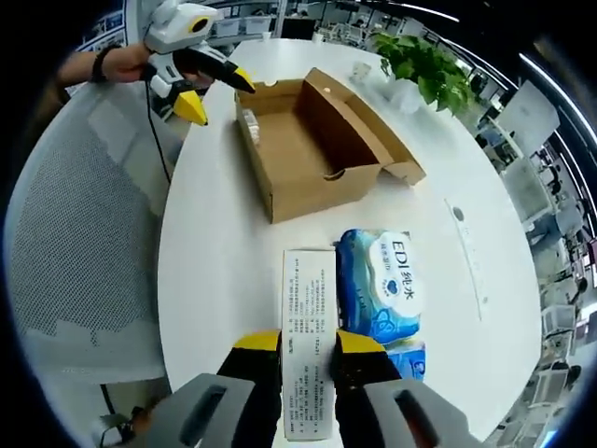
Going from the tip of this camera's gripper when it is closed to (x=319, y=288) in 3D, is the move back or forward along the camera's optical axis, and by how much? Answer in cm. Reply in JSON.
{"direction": "back", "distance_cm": 2.9}

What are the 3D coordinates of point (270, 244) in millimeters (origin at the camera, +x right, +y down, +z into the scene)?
(-53, 6, 269)

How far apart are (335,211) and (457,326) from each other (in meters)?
0.32

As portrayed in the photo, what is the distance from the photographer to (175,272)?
0.23 m

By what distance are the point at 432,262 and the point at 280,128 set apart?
1.310ft

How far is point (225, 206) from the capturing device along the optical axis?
27.9 centimetres

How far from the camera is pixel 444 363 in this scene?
233 millimetres

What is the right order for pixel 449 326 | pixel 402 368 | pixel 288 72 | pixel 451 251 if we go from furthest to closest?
pixel 288 72 > pixel 451 251 > pixel 449 326 > pixel 402 368

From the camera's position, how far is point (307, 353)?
0.09 meters

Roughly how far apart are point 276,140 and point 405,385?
39.8cm

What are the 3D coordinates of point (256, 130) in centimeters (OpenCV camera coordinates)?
(-9.6, -20.6, 32.1)

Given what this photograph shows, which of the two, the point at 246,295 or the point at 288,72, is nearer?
the point at 246,295

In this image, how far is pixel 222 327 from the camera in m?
0.21

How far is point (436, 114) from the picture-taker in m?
0.62

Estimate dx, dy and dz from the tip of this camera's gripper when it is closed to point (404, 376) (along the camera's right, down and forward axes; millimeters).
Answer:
(96, 97, 35)

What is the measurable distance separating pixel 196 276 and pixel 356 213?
26.1 cm

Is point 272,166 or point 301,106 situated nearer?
point 272,166

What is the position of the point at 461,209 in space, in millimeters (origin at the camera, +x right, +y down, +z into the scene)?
(381, -76, 381)

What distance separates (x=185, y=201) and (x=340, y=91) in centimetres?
44.2

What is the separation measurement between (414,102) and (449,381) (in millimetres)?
795

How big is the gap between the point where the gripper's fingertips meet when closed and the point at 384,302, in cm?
9.6

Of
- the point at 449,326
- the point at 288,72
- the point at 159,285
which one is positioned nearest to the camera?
the point at 159,285

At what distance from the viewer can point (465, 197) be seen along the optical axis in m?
0.41

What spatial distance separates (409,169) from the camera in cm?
27.1

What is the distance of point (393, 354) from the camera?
0.18m

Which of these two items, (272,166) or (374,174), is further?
(272,166)

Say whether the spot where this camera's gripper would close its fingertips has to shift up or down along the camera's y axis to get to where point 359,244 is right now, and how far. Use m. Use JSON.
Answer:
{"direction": "up", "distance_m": 0.050}
